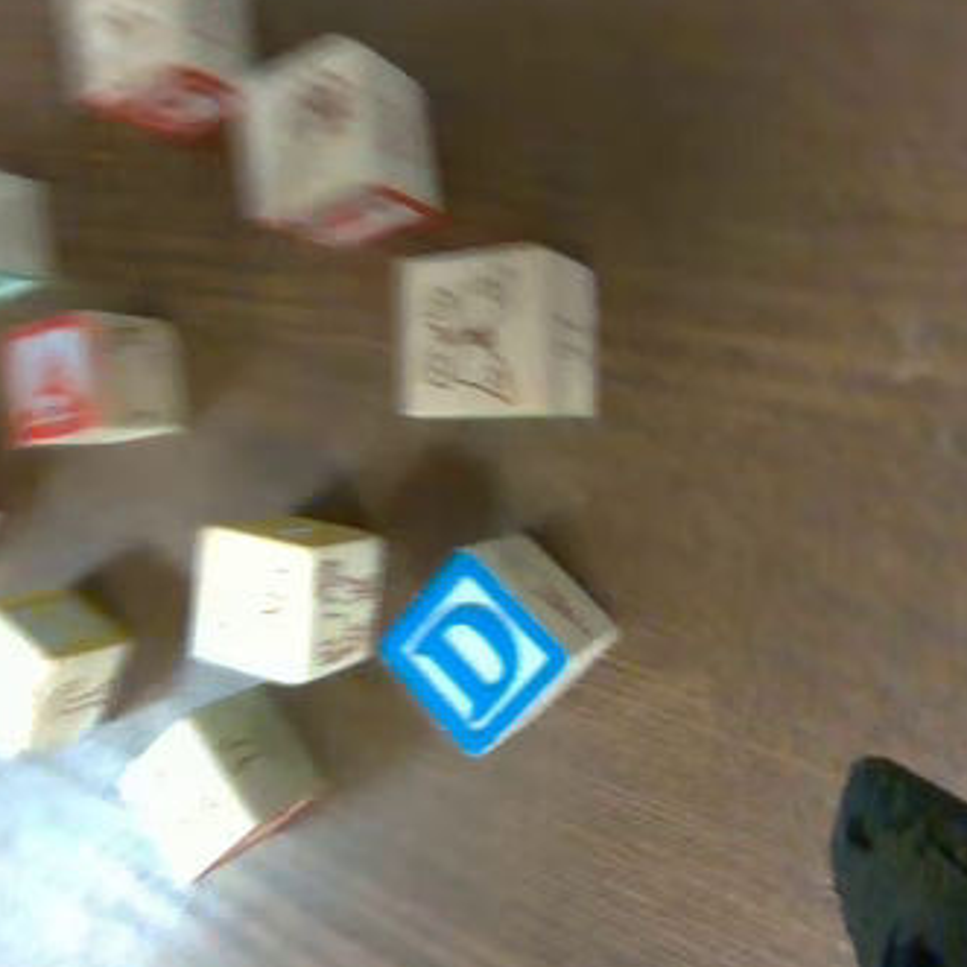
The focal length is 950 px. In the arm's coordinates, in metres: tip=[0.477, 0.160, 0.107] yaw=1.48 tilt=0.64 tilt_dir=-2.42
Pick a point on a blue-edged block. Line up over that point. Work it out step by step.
Blue-edged block: at (480, 661)
Going straight down, the gripper lands at: (668, 626)
Offset right in the picture ≈ -0.029 m
Offset up in the picture ≈ -0.005 m
Picture right, in the arm's axes = (cos(yaw), sin(yaw)) = (cos(1.48), sin(1.48)) = (0.091, 0.996)
Picture up, in the arm's axes = (-sin(yaw), cos(yaw)) = (-0.996, 0.091)
Move = offset right · picture right + offset up · picture up = -0.029 · (0.091, 0.996) + (-0.005) · (-0.996, 0.091) = (0.002, -0.029) m
Goal = tip + move = (0.477, 0.160) + (0.002, -0.029) = (0.479, 0.131) m
Distance to move = √(0.002² + (-0.029)²) = 0.029 m
Lined up to begin with (within 0.02 m)? 0.029 ≥ 0.02, so no
